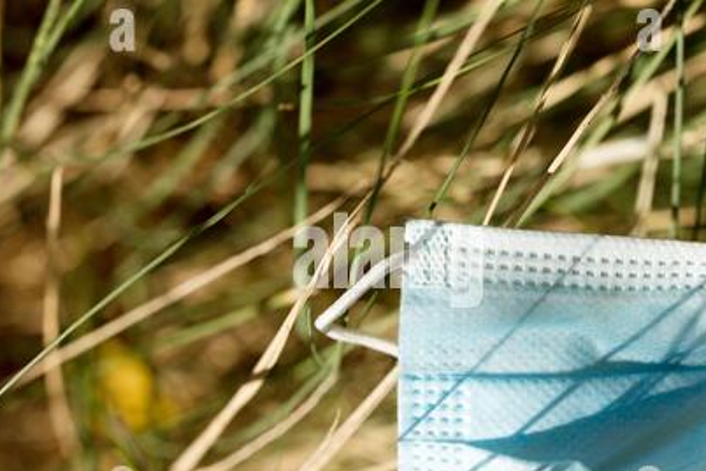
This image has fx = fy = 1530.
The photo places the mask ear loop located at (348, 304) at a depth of 11.4 in.
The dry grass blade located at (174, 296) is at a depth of 12.9 in.
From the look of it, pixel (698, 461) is 11.3 in from the camera.
